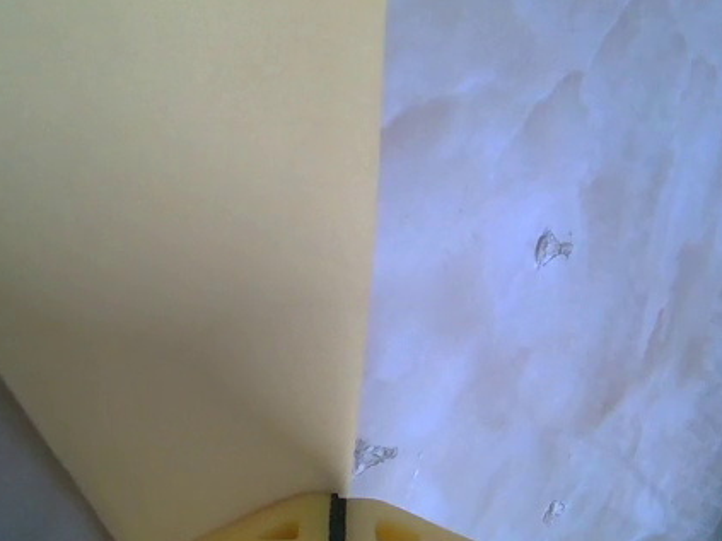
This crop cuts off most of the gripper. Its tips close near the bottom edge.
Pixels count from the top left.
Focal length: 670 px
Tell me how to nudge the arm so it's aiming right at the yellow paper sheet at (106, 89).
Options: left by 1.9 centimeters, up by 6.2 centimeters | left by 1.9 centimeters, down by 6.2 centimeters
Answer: left by 1.9 centimeters, up by 6.2 centimeters
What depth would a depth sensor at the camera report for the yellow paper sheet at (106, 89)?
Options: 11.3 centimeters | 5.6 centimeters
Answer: 5.6 centimeters
